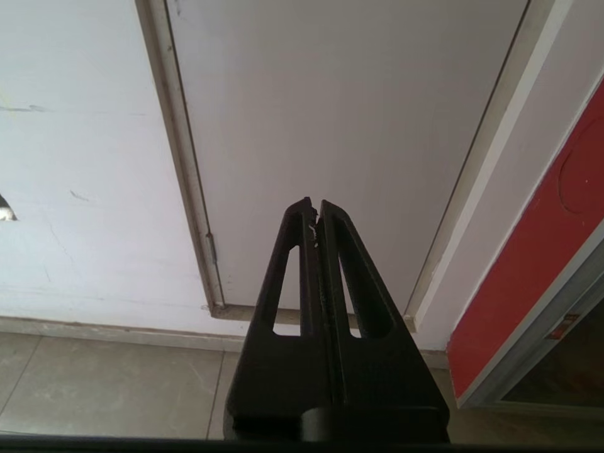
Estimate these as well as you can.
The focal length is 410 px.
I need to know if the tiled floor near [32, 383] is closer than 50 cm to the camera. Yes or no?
no
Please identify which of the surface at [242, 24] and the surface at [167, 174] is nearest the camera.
the surface at [242, 24]
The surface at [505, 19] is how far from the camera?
57.1 cm
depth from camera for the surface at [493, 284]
86.8 cm
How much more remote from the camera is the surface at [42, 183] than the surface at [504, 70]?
16.2 cm
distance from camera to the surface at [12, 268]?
101.1 cm
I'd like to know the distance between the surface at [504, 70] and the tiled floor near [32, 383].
138.3 cm
